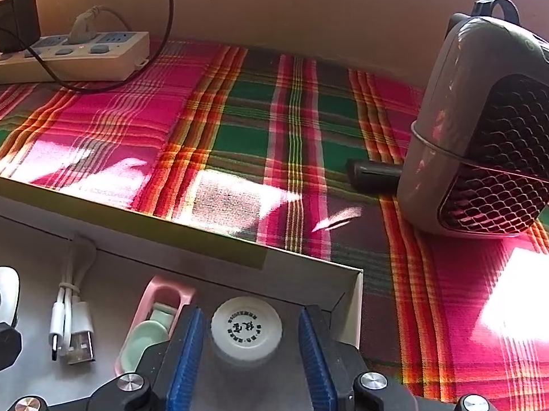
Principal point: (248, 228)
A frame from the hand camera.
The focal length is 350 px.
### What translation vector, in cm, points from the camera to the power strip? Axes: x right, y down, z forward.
(-18.7, -16.3, 26.5)

